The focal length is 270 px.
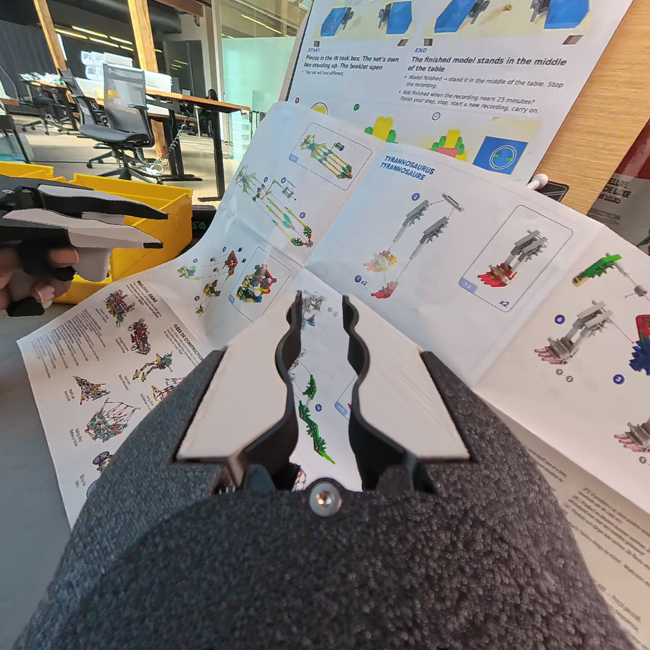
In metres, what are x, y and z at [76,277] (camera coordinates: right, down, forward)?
(-0.303, -0.058, 0.332)

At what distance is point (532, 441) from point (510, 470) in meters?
0.170

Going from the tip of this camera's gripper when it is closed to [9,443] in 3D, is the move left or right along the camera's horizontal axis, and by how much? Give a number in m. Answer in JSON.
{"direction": "left", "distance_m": 0.257}

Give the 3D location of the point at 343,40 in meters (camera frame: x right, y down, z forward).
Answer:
(0.019, -0.293, 0.281)

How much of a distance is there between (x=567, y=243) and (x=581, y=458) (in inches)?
5.79

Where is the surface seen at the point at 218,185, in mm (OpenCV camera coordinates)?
(-1257, -1657, 3229)

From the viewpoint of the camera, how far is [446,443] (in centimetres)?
6.6

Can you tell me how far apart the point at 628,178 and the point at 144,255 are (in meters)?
0.558

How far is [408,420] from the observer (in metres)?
0.072

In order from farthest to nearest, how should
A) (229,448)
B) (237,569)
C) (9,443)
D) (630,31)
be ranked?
(9,443)
(630,31)
(229,448)
(237,569)

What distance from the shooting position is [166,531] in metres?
0.047

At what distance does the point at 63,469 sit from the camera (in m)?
0.212

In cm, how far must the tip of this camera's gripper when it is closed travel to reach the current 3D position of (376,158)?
18.5

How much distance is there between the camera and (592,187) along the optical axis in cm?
19.2

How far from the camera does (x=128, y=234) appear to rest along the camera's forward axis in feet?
0.792

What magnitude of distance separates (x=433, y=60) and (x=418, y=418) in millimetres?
310

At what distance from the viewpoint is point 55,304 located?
1.191 feet

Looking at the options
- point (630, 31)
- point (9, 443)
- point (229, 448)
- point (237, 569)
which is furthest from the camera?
point (9, 443)

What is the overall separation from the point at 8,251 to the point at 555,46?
1.455 ft

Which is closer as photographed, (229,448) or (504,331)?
(229,448)

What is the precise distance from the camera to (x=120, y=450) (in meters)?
0.065

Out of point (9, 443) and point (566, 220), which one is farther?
point (9, 443)

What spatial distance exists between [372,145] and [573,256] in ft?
0.632

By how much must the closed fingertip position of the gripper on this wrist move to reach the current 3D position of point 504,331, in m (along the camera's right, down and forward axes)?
(0.128, 0.019, 0.042)

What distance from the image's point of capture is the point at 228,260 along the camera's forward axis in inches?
13.28

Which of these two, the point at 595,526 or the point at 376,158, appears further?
the point at 376,158

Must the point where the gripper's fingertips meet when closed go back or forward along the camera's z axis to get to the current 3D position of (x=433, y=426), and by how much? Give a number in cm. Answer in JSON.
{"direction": "back", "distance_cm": 8.2}
